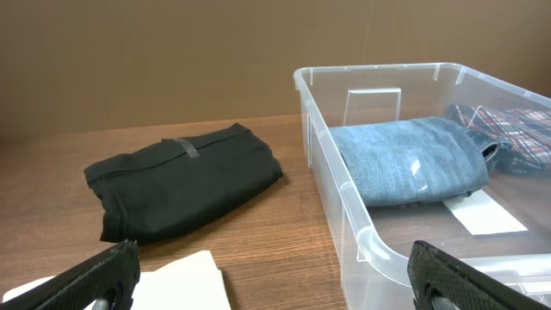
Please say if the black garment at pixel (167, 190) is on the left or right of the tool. left
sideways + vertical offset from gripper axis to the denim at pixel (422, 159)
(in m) 0.180 m right / 0.084 m down
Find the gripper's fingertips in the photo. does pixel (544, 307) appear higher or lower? lower
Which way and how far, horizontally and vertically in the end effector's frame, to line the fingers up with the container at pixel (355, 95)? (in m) 0.130 m right / 0.042 m down
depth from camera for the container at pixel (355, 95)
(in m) 0.466 m
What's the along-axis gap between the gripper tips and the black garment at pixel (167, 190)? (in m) 0.217 m
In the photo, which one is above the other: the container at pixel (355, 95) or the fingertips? the container at pixel (355, 95)
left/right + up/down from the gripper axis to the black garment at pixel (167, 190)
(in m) 0.134 m left / 0.117 m down
